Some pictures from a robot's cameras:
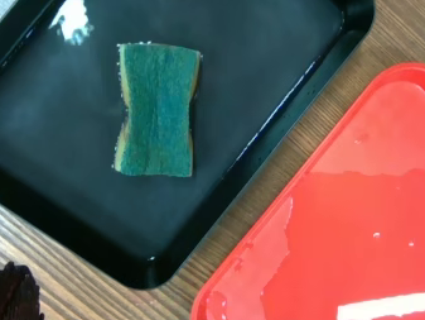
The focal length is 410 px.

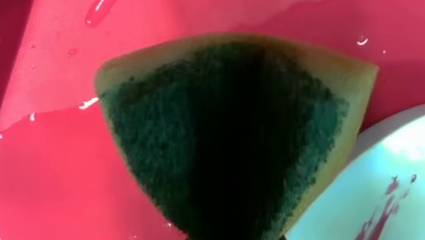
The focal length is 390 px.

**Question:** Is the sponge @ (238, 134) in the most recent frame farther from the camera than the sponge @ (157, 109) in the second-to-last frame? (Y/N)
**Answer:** N

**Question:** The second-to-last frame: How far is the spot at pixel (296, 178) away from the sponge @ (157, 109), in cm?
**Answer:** approx. 12.7 centimetres

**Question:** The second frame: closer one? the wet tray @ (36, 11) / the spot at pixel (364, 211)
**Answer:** the wet tray @ (36, 11)

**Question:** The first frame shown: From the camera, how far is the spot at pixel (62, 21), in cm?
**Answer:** approx. 29.1 centimetres

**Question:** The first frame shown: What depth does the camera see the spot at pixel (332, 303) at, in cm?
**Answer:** approx. 35.7 centimetres

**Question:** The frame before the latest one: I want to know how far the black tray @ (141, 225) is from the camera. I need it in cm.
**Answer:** approx. 32.3 centimetres

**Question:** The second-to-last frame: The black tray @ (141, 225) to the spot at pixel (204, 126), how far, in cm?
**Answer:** approx. 9.0 centimetres

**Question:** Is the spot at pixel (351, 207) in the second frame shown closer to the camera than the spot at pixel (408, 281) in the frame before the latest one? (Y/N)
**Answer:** Y

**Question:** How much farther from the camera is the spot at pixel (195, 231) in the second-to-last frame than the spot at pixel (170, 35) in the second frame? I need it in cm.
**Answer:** 17.9 centimetres

